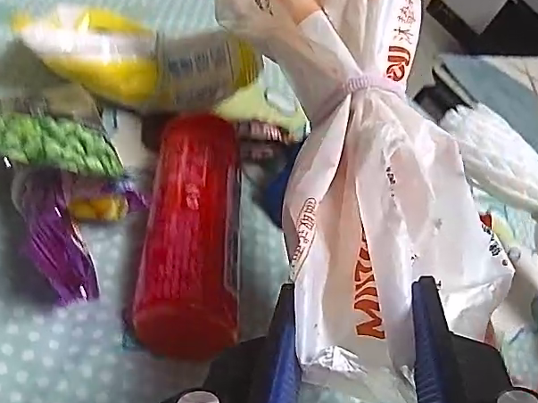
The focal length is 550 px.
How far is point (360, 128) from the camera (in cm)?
13.3
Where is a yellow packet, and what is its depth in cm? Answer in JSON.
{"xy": [103, 56], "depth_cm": 20.3}
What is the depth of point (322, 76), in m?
0.142
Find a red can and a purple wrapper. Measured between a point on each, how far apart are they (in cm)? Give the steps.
Red can: at (187, 257), depth: about 16.2 cm
Purple wrapper: at (53, 239), depth: about 12.4 cm
Gap across the image: about 2.7 cm
Depth gap = 16.2 - 12.4 = 3.8 cm
Straight-line distance = sqrt(gap across the image^2 + depth gap^2) = sqrt(2.7^2 + 3.8^2) = 4.7 cm
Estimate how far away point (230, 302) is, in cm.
16.2
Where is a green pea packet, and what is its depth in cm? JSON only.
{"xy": [40, 141], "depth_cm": 14.0}
